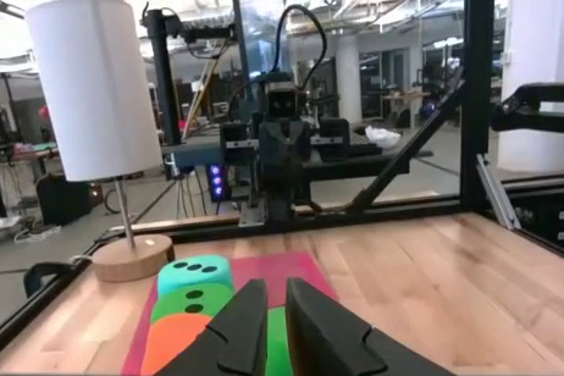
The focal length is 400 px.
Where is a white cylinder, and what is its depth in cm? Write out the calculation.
Location: (83, 29)
Opposite edges: (46, 95), (144, 76)
Apparent size = √((144 − 46)² + (95 − 76)²) = 100 px
True size ≈ 14.3 cm
Depth = focal length × true size ÷ apparent size = 400 × 14.3 ÷ 100 = 57.2 cm
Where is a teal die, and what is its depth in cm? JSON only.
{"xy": [205, 269], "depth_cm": 41.4}
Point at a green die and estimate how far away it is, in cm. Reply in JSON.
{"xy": [200, 298], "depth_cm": 33.7}
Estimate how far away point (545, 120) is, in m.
0.779
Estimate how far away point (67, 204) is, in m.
4.399
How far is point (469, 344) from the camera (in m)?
0.377
